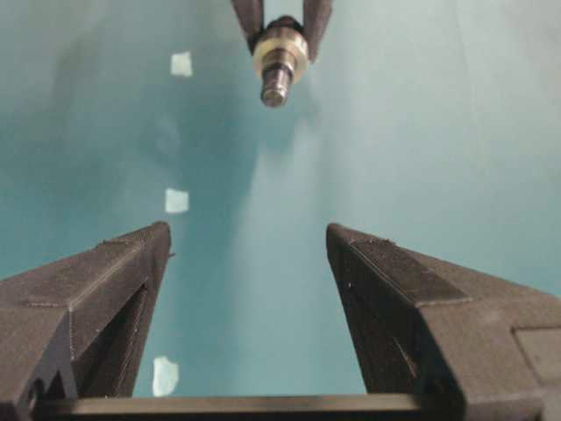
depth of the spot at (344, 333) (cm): 26.4
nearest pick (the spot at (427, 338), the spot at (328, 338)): spot at (427, 338)
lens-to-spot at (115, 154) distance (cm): 28.3
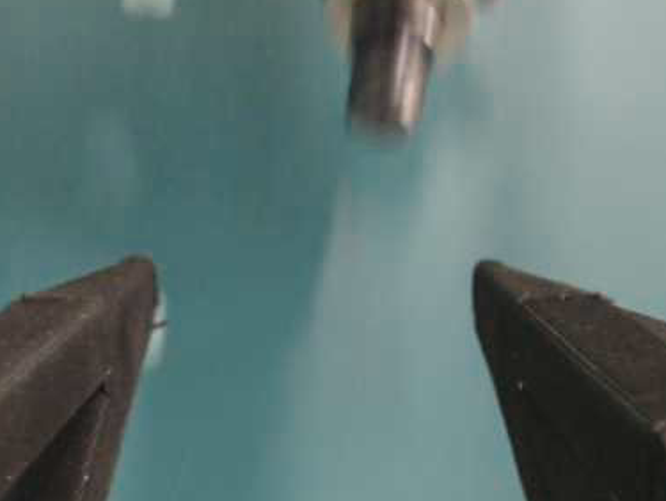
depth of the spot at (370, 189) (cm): 24.3
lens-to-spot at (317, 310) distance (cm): 23.3
